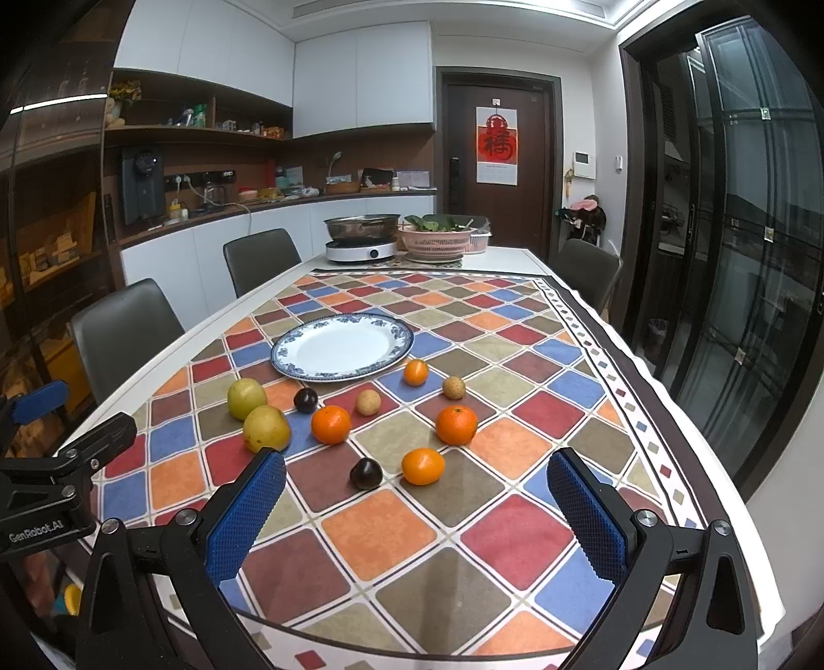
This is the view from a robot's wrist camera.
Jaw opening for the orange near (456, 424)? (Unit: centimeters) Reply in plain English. The real width of the orange near (456, 424) is roughly 3.9 cm.
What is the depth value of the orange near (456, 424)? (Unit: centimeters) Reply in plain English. The orange near (456, 424) is at a depth of 28.5 cm.
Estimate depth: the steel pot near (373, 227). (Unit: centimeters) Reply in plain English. Relative to the camera, the steel pot near (373, 227) sits at a depth of 91.8 cm.
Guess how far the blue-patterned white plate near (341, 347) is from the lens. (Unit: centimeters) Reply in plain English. Looking through the camera, the blue-patterned white plate near (341, 347) is about 47.2 cm away.
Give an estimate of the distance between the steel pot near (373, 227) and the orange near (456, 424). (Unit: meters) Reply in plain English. The estimated distance from the orange near (456, 424) to the steel pot near (373, 227) is 0.799 m.
